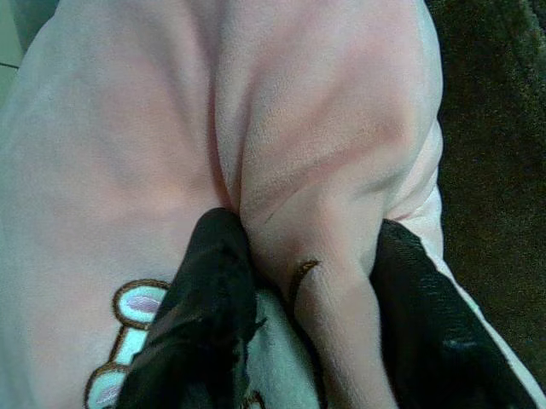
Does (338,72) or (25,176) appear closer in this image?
(338,72)

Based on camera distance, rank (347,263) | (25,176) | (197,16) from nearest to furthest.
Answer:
1. (347,263)
2. (197,16)
3. (25,176)

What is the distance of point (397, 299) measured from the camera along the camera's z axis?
62mm

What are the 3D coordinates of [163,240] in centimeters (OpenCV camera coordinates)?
(-3.1, 1.1, 9.8)

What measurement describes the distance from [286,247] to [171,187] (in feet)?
0.150

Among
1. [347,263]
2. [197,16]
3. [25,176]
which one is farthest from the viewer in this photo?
[25,176]

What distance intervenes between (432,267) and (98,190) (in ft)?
0.298

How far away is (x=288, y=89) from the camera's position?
0.254 ft

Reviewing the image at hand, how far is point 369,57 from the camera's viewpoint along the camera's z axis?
0.078 meters

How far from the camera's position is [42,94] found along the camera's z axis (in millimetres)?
113

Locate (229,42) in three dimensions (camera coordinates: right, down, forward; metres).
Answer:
(-0.010, -0.038, 0.083)

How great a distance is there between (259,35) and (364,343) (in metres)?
0.069

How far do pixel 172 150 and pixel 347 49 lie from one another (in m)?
0.055

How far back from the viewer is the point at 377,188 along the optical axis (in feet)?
0.241

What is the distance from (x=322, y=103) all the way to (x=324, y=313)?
0.044m

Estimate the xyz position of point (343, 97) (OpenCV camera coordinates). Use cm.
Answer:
(1.5, -2.3, 7.6)

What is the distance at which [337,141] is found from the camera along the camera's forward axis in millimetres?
74

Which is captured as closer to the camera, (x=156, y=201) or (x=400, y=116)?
(x=400, y=116)

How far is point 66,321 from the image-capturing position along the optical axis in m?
0.095

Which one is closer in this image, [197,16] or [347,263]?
[347,263]

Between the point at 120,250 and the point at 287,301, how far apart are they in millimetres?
53

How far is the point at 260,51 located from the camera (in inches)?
3.17

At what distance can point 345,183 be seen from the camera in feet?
0.231
